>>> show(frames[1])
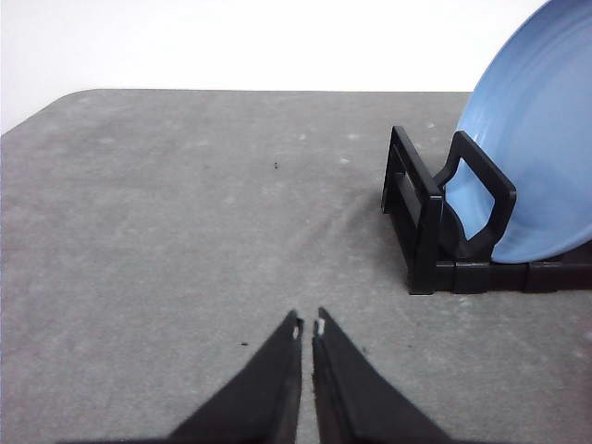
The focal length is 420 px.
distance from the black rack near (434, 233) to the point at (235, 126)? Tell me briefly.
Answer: Roughly 377 mm in a straight line.
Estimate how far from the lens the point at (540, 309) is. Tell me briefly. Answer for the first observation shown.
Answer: Close to 286 mm.
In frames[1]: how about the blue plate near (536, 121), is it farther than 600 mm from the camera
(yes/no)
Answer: no
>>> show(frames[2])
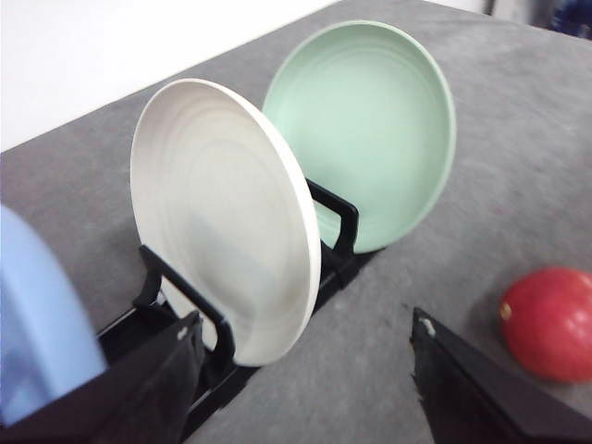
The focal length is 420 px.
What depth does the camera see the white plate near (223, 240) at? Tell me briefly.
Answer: 337 mm from the camera.
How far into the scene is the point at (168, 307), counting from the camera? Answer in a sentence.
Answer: It's roughly 367 mm from the lens.
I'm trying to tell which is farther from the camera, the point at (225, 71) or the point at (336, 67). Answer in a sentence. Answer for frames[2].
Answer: It's the point at (225, 71).
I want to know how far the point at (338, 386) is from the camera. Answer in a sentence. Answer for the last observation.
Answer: I'd say 324 mm.
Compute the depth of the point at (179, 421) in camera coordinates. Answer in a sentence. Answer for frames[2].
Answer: It's roughly 105 mm from the lens.
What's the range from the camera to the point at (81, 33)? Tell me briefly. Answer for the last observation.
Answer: 574 mm or so.
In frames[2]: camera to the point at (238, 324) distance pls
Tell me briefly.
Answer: Estimated at 329 mm.
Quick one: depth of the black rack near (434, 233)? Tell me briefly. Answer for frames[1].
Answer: 271 mm or so.
